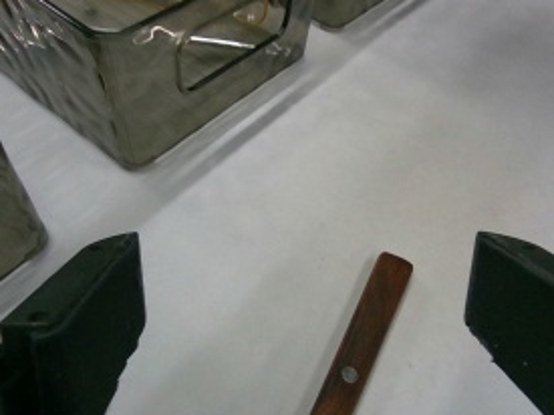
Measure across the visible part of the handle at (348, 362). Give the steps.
Actual span: about 1.4 cm
Edges: (335, 357), (369, 372)
Span in the image = sqrt((369 - 335)^2 + (372 - 357)^2) = 37 px
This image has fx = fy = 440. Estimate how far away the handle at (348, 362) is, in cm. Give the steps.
Depth = focal length * actual span / span in the image = 440 * 1.4 / 37 = 16.6 cm
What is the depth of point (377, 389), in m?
0.172
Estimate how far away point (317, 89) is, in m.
0.275
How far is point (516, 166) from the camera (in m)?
0.254
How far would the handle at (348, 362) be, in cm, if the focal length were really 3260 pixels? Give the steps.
Depth = focal length * actual span / span in the image = 3260 * 1.4 / 37 = 123.4 cm
